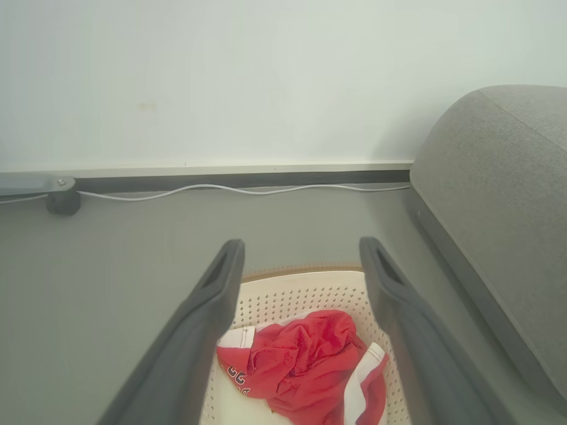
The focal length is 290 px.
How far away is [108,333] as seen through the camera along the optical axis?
48.2 cm

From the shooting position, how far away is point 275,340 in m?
0.43

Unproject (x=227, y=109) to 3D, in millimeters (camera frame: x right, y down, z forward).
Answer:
(-114, -215, 622)

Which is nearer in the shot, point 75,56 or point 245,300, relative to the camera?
point 245,300

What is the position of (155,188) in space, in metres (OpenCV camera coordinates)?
(-0.306, -0.059, 0.725)

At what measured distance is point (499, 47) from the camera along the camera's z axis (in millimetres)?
584

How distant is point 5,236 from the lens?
0.61 meters

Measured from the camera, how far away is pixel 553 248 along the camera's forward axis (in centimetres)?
33.8

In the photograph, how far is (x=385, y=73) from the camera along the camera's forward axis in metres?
0.60

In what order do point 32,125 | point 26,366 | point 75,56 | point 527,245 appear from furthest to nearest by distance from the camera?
point 32,125 → point 75,56 → point 26,366 → point 527,245

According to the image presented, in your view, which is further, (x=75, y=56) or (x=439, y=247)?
(x=439, y=247)

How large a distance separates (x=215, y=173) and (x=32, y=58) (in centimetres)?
37.6

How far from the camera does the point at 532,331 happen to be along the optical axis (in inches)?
14.32

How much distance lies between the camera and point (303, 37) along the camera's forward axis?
1.763ft

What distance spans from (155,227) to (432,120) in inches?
28.02

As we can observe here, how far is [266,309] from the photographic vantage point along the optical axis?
1.441 ft

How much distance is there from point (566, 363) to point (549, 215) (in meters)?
0.20

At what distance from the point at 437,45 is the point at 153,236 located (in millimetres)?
717

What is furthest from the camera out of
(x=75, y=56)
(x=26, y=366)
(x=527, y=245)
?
(x=75, y=56)

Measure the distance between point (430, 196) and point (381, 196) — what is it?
0.20 m

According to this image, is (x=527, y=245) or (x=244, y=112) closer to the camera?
(x=527, y=245)

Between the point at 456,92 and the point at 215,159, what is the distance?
1.959 feet

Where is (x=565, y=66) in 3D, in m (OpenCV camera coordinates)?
(0.689, -0.363, 0.625)
